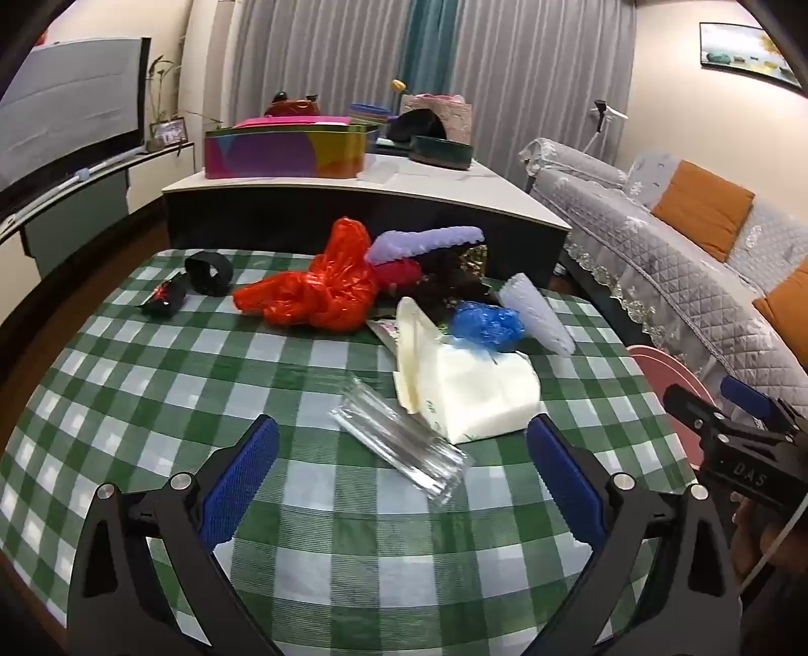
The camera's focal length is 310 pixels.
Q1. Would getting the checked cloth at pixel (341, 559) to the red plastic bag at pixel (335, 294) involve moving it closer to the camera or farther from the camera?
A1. Farther.

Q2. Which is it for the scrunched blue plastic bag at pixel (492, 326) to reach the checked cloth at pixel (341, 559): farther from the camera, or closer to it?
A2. Closer.

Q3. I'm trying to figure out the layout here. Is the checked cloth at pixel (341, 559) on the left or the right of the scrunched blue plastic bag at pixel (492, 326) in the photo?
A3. Left.

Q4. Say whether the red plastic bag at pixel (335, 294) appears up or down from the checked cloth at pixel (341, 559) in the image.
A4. Up.

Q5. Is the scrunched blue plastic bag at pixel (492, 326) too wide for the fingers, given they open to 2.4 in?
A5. No.

